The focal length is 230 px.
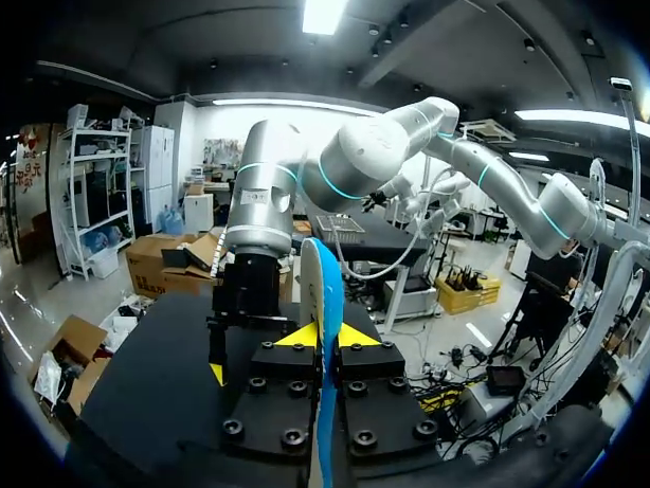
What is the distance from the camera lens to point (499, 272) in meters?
3.027

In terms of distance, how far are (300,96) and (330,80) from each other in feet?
2.333

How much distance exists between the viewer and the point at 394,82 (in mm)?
3719

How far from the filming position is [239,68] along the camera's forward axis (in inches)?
128.05

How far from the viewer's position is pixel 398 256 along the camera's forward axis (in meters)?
1.341

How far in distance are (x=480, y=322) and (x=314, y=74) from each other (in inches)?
192.50

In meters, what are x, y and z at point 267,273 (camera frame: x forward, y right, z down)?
(0.276, -0.073, 0.038)

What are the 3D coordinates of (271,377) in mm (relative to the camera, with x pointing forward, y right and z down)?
(71, -20, 50)

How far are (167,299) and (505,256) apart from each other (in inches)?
226.63

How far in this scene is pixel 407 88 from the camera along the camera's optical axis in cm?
378.3

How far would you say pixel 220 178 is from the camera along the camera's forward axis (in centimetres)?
438.1

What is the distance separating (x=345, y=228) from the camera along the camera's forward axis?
138.6 centimetres

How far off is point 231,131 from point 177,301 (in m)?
4.695

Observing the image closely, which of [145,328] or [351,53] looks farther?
[351,53]

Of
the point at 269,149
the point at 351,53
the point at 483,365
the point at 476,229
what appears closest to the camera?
the point at 269,149

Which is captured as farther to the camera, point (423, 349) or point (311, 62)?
point (311, 62)

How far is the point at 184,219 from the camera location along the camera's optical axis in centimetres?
341.0

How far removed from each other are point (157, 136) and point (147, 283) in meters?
3.035

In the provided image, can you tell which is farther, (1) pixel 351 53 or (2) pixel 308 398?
(1) pixel 351 53

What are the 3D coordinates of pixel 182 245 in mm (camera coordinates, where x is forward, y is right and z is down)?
(1307, -972, 9)

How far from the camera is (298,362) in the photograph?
0.240 ft

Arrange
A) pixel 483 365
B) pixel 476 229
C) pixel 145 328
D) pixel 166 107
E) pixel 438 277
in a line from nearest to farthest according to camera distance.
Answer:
1. pixel 145 328
2. pixel 483 365
3. pixel 438 277
4. pixel 166 107
5. pixel 476 229

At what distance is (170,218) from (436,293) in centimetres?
382.6
